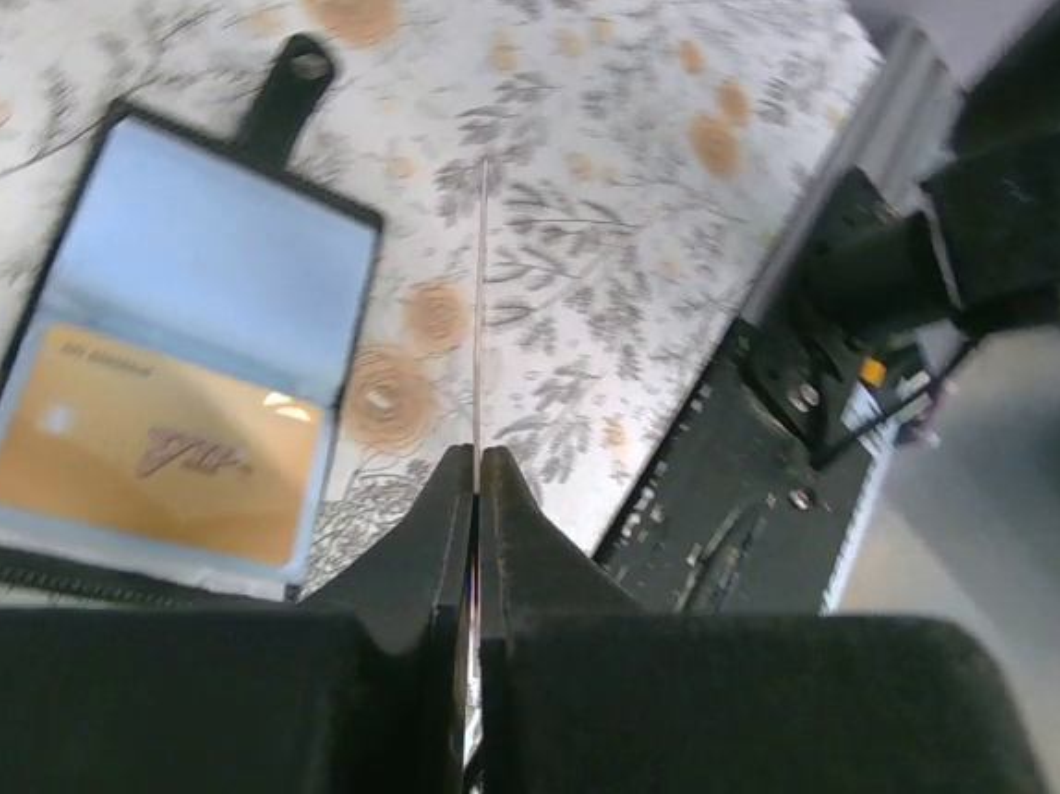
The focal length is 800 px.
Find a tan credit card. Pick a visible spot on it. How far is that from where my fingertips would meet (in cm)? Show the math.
Where the fingertips would meet: at (480, 459), depth ≈ 14.9 cm
Tan credit card: at (157, 451), depth ≈ 23.4 cm
Forward = object depth − fingertip depth = 23.4 − 14.9 = 8.5 cm
Right of the fingertips ≈ -9.6 cm
Down from the fingertips ≈ 0.8 cm
Straight-line distance = √(forward² + right² + down²) = √(8.5² + (-9.6)² + 0.8²) = 12.8 cm
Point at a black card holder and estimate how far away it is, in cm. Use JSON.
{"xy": [300, 78], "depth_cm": 27.8}
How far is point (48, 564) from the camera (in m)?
0.217
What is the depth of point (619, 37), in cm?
42.5
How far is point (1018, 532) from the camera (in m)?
0.517
